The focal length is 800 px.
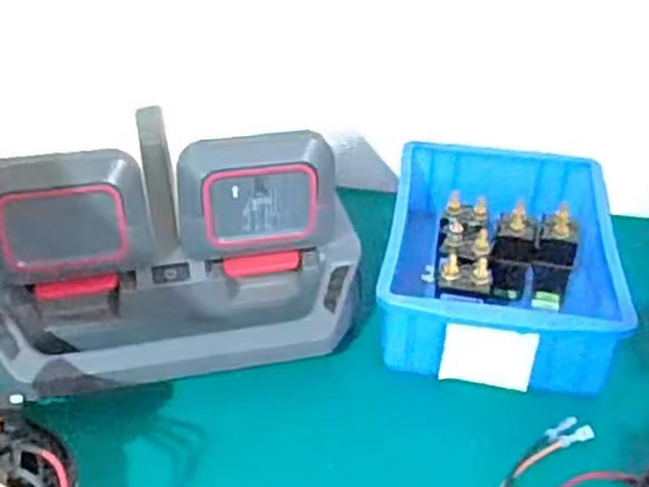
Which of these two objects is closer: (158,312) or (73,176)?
(73,176)

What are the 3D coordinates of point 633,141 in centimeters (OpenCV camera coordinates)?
(56.3, -18.6, 144.5)

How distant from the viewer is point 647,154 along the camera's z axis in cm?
143.6

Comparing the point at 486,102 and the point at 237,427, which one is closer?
the point at 237,427

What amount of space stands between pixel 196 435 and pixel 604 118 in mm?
1148

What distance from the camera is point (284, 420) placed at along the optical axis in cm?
56.8

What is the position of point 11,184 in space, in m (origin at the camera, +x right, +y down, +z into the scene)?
(-0.201, -0.038, 0.513)

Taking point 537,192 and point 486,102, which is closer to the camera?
point 537,192

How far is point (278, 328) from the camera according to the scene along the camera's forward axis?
0.57 m

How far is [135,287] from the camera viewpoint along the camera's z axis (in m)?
0.57

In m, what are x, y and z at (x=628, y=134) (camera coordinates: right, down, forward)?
(0.554, -0.199, 1.445)

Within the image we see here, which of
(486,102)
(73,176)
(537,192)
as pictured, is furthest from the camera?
(486,102)

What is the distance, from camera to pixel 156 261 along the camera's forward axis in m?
0.57

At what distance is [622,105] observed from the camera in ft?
4.75

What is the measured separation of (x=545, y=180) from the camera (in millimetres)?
732

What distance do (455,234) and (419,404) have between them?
0.13 metres

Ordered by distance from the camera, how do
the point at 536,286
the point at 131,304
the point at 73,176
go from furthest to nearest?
the point at 536,286
the point at 131,304
the point at 73,176

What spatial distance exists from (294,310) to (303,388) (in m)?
0.06

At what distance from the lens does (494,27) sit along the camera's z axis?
134.9 cm

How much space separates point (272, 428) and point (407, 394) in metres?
0.10

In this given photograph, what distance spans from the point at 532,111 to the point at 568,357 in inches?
39.21

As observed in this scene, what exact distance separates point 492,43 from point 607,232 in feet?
2.73

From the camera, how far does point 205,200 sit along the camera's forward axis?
0.54m
